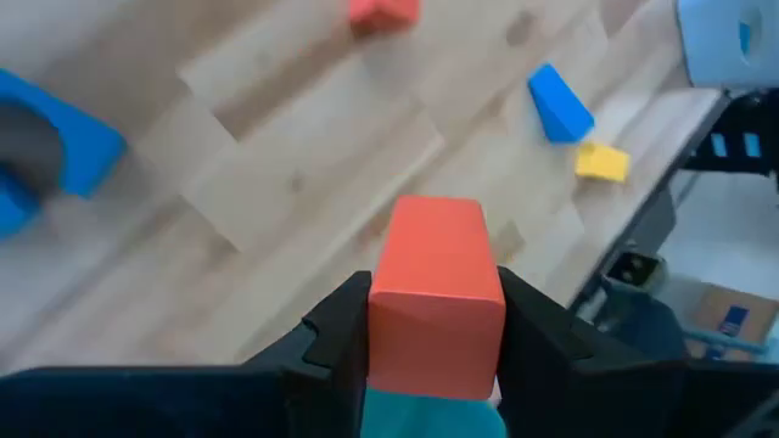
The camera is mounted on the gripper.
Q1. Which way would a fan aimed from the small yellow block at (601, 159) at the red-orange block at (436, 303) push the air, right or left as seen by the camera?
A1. left

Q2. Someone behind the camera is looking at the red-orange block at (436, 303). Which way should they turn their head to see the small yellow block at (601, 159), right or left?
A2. right

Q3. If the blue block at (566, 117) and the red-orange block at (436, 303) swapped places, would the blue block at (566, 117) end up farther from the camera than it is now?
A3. no

